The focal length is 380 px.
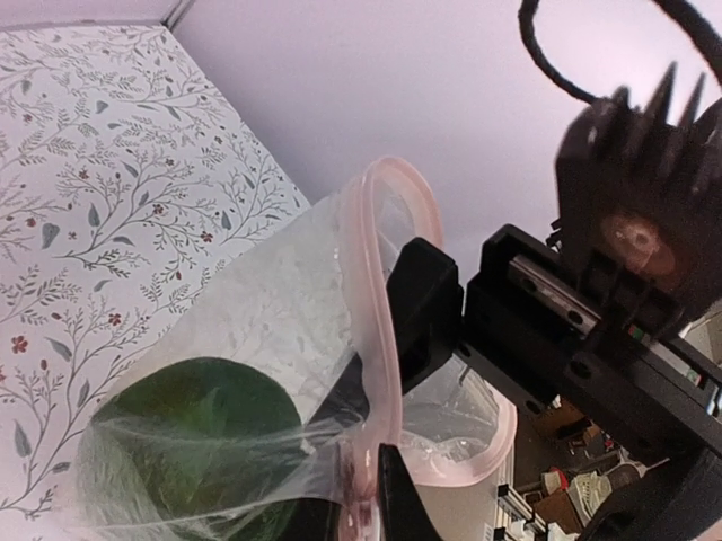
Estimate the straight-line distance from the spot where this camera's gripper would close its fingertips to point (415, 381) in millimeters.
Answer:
64

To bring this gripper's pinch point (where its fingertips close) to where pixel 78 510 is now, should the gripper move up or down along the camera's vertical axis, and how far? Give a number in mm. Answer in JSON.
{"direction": "down", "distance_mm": 148}

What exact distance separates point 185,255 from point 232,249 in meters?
0.079

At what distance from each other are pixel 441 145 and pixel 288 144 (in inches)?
11.70

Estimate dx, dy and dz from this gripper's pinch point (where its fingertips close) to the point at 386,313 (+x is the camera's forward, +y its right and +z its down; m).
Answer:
(0.027, 0.009, -0.036)

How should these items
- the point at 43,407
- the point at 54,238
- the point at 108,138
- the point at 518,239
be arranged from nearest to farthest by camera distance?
1. the point at 518,239
2. the point at 43,407
3. the point at 54,238
4. the point at 108,138

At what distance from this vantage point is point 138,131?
461mm

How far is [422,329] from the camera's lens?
0.129 meters

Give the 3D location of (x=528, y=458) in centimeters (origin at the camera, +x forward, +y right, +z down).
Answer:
(282.0, 148.0, 166.7)

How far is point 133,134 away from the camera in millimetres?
452

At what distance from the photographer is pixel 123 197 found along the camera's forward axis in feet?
1.316

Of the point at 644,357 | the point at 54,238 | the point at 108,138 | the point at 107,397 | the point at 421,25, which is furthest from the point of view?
the point at 421,25

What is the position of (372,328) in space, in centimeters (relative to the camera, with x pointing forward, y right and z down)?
(12.0, 0.5, 2.0)

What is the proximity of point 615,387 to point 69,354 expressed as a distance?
388 mm

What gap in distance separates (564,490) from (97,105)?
5.420 feet

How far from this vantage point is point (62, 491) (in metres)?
0.212

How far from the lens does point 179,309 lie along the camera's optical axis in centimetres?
39.8

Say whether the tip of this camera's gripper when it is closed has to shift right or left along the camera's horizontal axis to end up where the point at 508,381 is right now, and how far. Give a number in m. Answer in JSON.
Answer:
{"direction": "right", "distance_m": 0.060}

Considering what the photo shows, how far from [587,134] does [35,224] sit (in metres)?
0.440

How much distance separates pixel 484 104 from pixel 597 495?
137.8 centimetres

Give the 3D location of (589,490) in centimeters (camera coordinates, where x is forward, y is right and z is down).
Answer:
(105.9, 84.5, 82.1)

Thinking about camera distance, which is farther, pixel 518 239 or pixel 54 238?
pixel 54 238

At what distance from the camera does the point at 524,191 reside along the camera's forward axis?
0.633 m

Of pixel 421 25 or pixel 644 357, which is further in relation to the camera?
pixel 421 25

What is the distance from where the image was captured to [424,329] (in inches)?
5.13

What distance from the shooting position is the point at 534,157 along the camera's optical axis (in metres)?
0.603

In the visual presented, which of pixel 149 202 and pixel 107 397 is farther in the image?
pixel 149 202
